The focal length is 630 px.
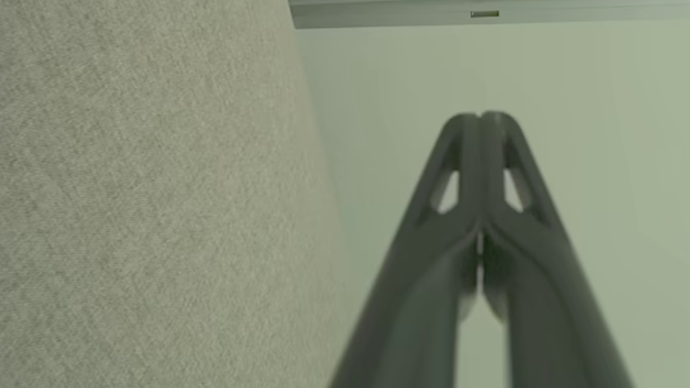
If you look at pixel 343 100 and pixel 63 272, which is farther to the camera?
pixel 343 100

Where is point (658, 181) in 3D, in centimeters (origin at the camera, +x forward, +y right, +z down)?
(76.5, 40.7, -1.1)

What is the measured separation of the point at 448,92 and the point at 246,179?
0.48m

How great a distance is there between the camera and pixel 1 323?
0.20m

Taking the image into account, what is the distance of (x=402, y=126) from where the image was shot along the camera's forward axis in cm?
82.4

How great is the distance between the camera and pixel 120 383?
9.74 inches

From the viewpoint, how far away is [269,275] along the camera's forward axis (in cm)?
37.4

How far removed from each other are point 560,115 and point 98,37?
0.62 m

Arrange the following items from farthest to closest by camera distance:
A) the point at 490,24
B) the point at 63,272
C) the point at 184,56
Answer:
the point at 490,24 > the point at 184,56 > the point at 63,272

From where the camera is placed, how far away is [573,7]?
2.091 feet

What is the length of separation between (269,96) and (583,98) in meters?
0.48

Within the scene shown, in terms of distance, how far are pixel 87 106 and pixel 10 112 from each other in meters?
0.03

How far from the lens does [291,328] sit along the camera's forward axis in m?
0.41

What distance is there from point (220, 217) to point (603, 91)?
549mm

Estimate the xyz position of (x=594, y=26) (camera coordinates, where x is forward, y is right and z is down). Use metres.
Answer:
(0.651, 0.279, -0.185)

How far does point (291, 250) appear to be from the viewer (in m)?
0.41

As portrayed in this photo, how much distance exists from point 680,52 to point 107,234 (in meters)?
0.63

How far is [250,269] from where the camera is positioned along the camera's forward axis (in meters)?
0.35

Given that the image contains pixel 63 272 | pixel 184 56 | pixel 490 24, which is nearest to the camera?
pixel 63 272

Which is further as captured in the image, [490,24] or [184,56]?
[490,24]

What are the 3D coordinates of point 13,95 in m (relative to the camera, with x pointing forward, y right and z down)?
(0.194, -0.094, -0.029)

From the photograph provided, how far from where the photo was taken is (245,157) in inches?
13.46
